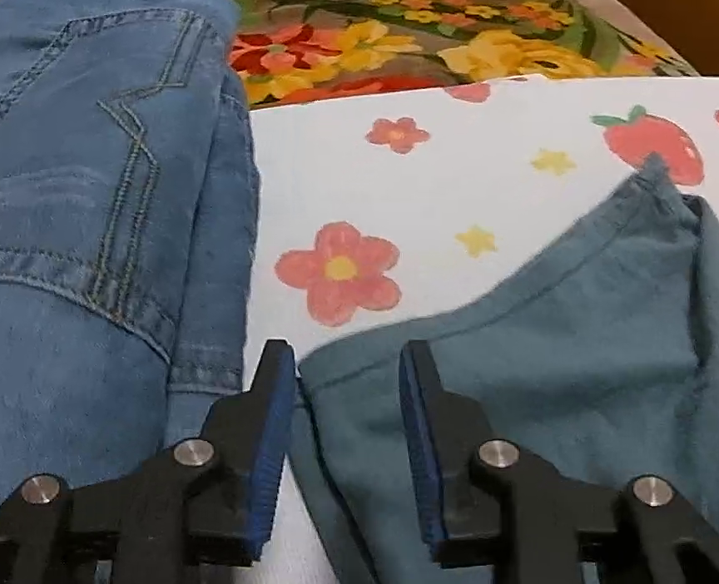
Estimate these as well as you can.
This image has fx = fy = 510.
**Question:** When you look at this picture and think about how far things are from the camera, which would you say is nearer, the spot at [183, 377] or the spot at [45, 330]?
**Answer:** the spot at [45, 330]

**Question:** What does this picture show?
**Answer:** A black gripper with blue pads is over a grey-green cloth, beside folded blue denim on a white surface printed with flowers, stars and a strawberry, with a colourful floral fabric behind.

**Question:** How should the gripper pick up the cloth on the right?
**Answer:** Pinch a folded edge gently and lift slowly so the fabric doesn't snag or bunch up.

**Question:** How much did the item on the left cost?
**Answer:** The photo can't show that.

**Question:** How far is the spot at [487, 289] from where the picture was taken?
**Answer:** 225 mm

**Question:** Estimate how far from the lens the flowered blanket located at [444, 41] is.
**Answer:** 900 mm

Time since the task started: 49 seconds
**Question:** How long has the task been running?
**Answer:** The task has been running for 49 seconds.

